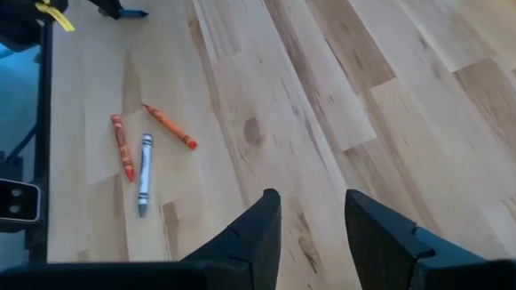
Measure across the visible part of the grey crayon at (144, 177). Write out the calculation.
Physical size ~ 9.0 cm
Edge pixels: (142, 216), (148, 134)
Size in the image = sqrt((148 - 142)**2 + (216 - 134)**2) = 82 px
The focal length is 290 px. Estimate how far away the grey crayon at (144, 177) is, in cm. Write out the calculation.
Distance from the camera = focal length * physical size / size in the image = 290 * 9.0 / 82 = 31.8 cm
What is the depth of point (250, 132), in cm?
29.8
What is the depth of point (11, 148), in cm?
35.6
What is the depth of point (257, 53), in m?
0.333
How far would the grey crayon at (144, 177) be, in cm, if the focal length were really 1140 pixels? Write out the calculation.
Distance from the camera = focal length * physical size / size in the image = 1140 * 9.0 / 82 = 125.1 cm
